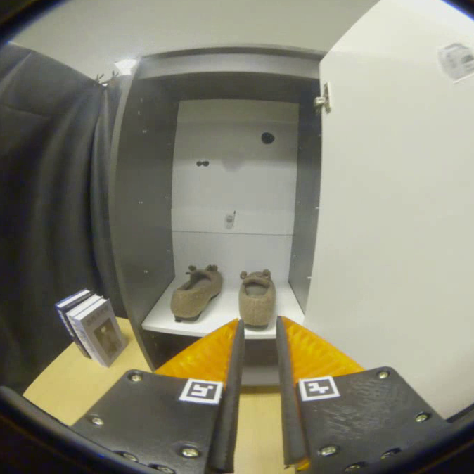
the fuzzy brown shoe at (257, 286) width, estimated (cm) ... 7.1
